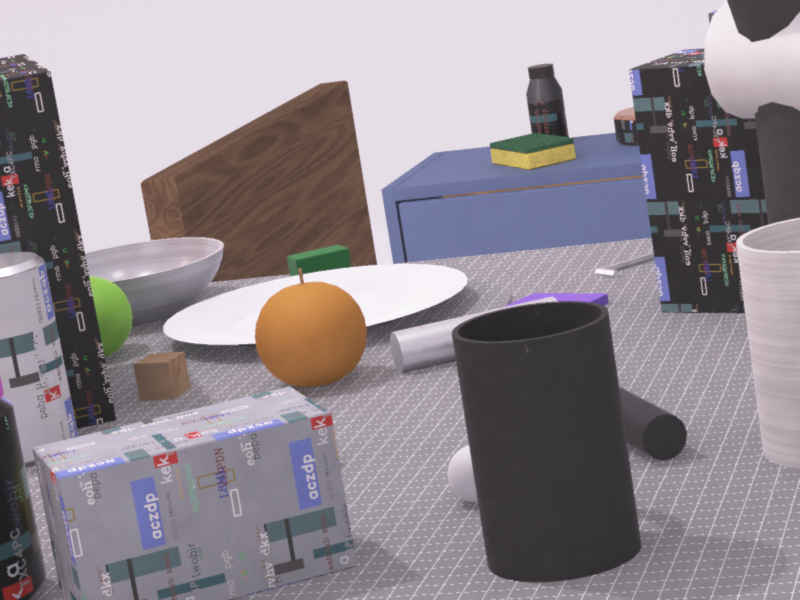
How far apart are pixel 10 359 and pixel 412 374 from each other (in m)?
0.258

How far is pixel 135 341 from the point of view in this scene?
1711 millimetres

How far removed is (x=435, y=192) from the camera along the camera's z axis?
2.616m

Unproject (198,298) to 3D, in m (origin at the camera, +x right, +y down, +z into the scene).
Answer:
(-0.158, -0.001, 1.831)

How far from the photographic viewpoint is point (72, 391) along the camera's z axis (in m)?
1.476

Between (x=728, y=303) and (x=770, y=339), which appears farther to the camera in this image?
(x=728, y=303)

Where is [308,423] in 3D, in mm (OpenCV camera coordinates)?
(-43, 59, 1108)

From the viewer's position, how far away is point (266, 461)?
1.104 m

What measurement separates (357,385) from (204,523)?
38.9 cm

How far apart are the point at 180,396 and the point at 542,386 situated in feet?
1.718

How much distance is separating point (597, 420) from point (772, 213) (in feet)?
1.190

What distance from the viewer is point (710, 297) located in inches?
59.65

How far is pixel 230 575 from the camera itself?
110.6cm

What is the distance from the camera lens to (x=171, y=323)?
1.684 metres

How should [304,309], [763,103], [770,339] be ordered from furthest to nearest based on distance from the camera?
[304,309] > [763,103] > [770,339]

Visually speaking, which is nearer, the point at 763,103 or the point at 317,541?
the point at 317,541

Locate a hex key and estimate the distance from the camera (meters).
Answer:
(623,265), 1.688 meters

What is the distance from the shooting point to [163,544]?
1.093 m
